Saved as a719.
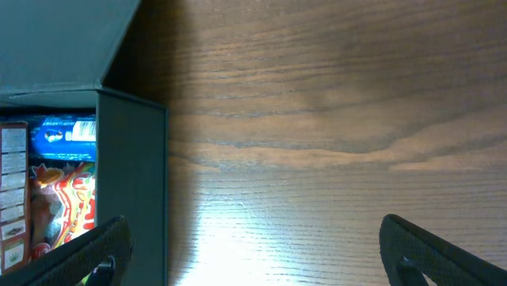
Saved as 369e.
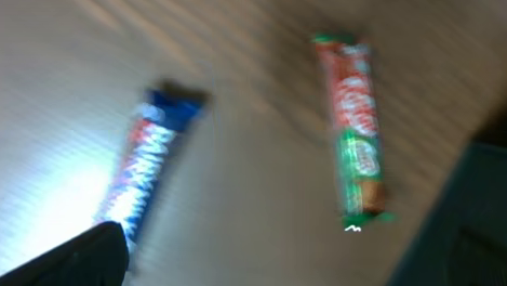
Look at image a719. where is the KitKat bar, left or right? Left.
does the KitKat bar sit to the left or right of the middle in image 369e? Right.
